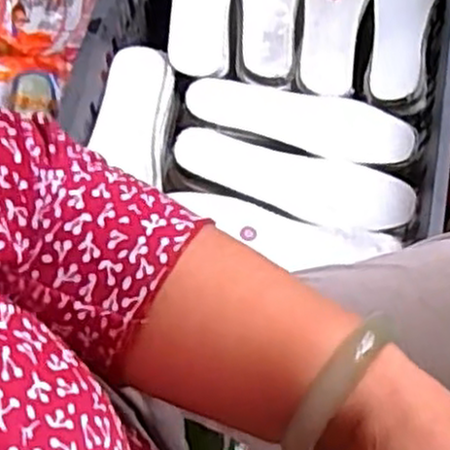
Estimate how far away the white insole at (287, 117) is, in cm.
73.3
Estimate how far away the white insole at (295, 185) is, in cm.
69.8
